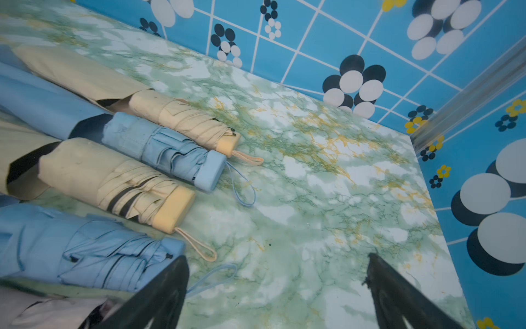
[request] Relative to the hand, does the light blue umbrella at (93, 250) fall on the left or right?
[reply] left
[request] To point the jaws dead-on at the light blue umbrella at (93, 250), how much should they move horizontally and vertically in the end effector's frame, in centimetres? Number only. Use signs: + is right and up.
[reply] -16.5, -5.6
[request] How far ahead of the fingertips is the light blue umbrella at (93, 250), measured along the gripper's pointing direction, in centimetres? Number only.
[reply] 5.3
